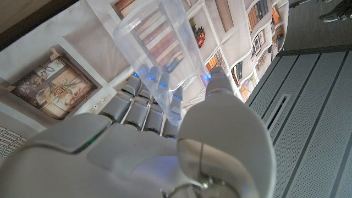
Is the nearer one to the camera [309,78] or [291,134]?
[291,134]

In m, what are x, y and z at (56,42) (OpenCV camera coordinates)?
(-0.292, -0.137, 0.305)

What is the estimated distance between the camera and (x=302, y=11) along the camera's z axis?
1.43 m

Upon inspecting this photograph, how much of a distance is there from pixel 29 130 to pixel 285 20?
142.4 centimetres

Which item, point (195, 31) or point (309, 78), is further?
point (309, 78)

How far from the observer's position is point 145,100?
0.13 m

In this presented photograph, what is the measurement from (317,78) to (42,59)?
224.0 centimetres

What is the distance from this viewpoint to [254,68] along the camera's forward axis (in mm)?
814

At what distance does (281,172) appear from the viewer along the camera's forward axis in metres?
1.05

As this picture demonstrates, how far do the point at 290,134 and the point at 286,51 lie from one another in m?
1.29

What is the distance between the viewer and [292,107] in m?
1.33

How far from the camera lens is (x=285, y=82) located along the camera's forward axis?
5.159 feet

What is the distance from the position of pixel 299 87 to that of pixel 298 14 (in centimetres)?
81.6

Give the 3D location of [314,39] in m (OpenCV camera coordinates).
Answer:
(1.763, -0.716, 1.524)

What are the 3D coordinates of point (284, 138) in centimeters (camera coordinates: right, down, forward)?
(108.0, 33.3, 118.8)

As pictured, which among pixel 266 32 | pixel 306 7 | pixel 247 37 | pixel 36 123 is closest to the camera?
pixel 36 123

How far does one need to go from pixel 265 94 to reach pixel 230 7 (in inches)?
56.70

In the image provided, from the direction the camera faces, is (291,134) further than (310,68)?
No

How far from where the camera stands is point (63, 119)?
0.35 m

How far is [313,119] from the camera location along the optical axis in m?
1.16

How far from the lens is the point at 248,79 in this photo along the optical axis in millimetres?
803

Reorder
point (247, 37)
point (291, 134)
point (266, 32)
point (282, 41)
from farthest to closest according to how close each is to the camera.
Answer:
point (291, 134), point (282, 41), point (266, 32), point (247, 37)

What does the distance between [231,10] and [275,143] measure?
1236mm
